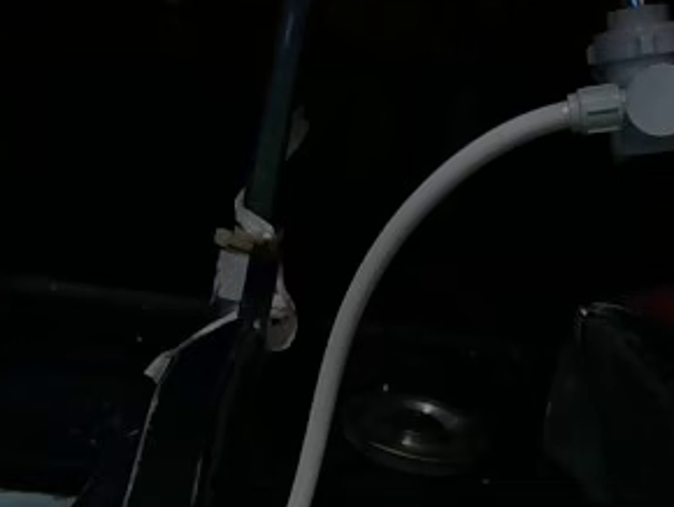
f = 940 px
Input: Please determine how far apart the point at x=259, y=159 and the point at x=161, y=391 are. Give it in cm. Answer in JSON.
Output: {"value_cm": 36.2}
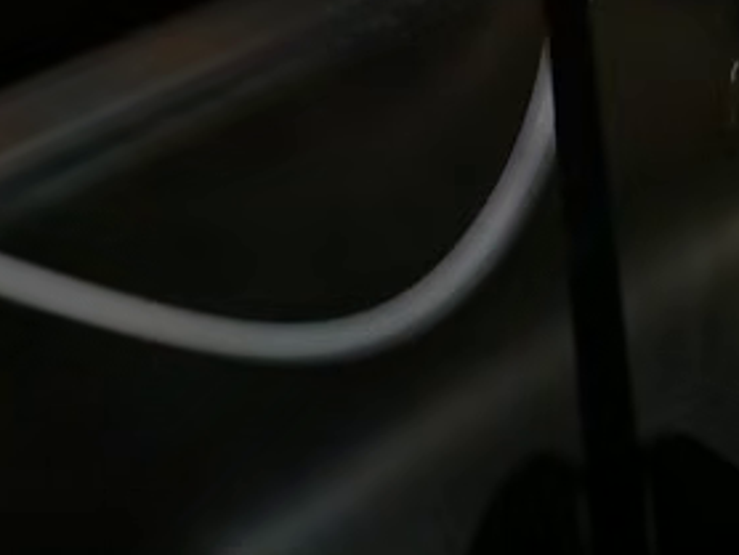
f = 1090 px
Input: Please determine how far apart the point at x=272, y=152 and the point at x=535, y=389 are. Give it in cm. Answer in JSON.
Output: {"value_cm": 16.6}
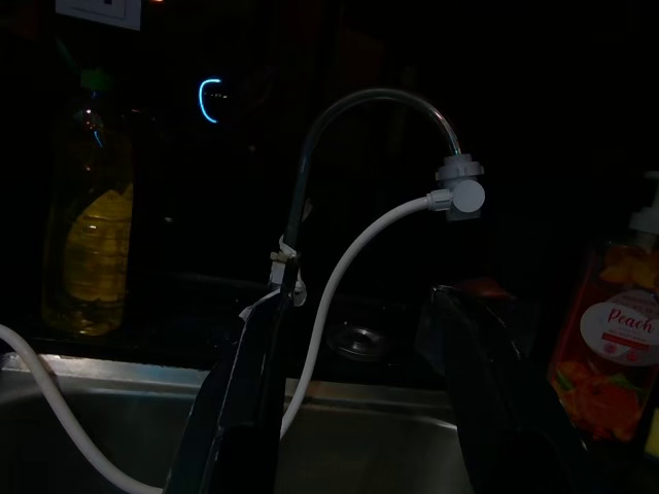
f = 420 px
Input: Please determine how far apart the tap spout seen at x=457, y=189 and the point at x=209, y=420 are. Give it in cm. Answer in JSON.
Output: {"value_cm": 33.5}
